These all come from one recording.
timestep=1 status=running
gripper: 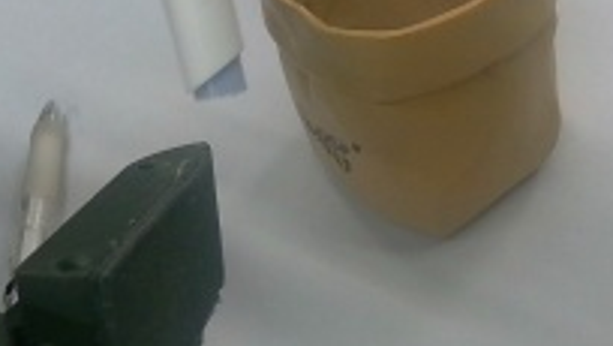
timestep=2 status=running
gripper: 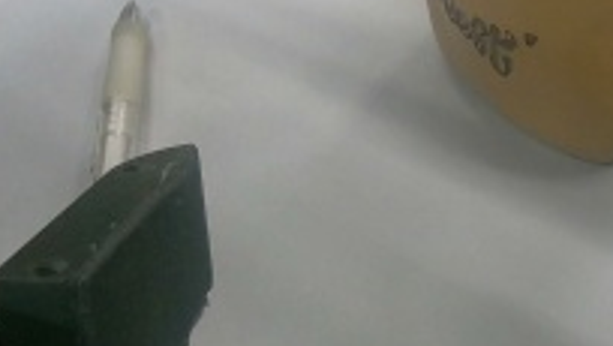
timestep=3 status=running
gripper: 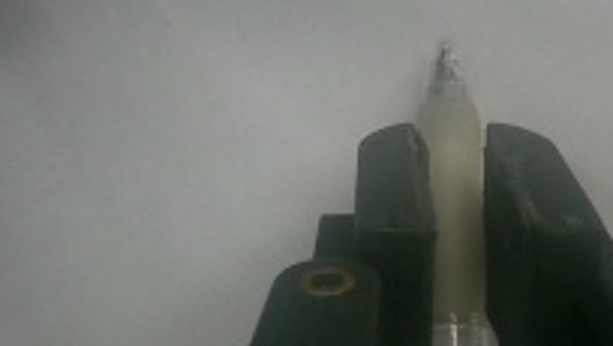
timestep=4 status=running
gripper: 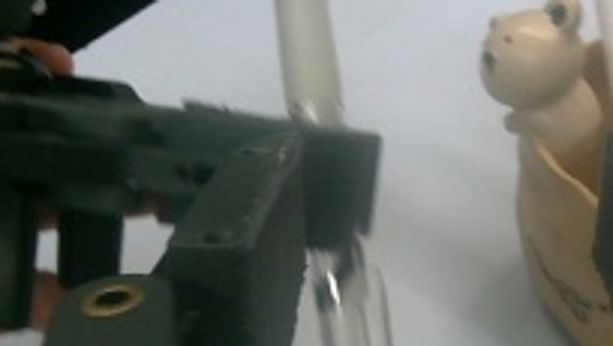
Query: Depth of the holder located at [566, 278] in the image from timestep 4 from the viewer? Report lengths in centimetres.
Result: 17 centimeters
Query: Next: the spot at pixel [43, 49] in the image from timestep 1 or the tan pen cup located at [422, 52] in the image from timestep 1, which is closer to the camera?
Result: The tan pen cup located at [422, 52] in the image from timestep 1
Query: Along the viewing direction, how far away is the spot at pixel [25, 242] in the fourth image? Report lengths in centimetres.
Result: 14 centimeters
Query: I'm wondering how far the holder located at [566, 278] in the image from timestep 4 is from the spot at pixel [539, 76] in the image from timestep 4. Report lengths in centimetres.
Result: 6 centimeters
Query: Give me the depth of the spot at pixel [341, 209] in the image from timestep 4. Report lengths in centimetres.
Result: 13 centimeters
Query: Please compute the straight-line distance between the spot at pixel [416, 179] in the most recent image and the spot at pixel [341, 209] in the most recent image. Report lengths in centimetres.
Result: 15 centimeters
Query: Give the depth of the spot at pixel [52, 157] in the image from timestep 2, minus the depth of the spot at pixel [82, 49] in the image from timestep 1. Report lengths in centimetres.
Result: -9 centimeters
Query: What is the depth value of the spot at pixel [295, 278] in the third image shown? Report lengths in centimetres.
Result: 7 centimeters
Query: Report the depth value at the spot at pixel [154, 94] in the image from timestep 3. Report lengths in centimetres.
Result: 13 centimeters
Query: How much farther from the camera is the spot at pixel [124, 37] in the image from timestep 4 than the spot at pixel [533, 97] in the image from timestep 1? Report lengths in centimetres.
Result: 32 centimeters
